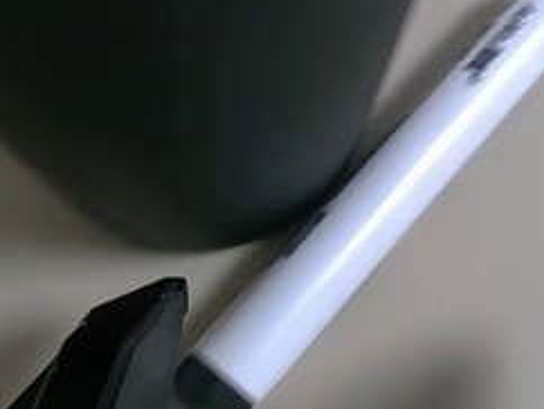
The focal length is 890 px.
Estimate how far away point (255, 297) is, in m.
0.153
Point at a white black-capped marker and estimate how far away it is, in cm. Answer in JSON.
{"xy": [392, 187], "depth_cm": 15.7}
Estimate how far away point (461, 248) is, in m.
0.164
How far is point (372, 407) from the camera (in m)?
0.159
